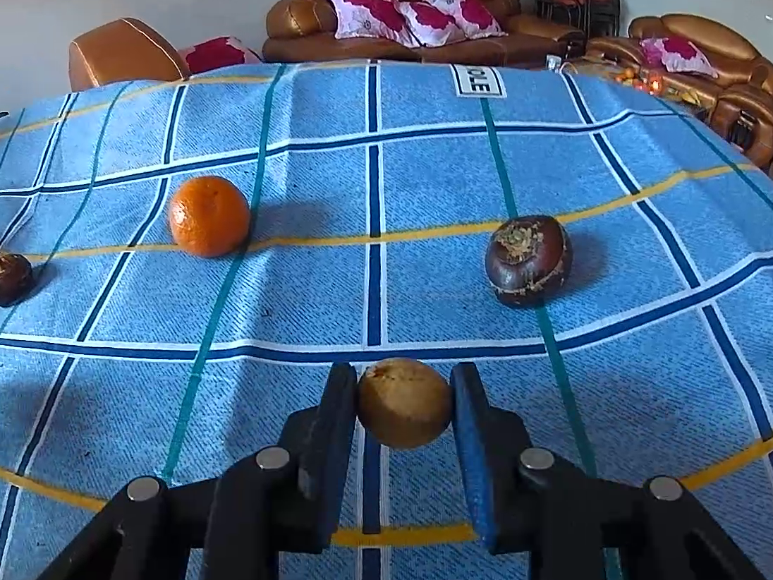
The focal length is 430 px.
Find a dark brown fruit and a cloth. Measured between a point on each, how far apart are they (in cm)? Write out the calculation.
Dark brown fruit: pixel (529, 257), depth ≈ 18.8 cm
Cloth: pixel (709, 324), depth ≈ 15.6 cm
Offset in the image plane ≈ 8.6 cm
Depth offset = 18.8 − 15.6 = 3.2 cm
Distance = √(offset in the image plane² + depth offset²) = √(8.6² + 3.2²) = 9.2 cm
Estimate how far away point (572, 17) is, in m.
2.98
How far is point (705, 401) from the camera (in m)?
0.14
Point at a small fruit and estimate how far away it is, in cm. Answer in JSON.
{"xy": [208, 212], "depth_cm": 21.0}
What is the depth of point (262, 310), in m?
0.19
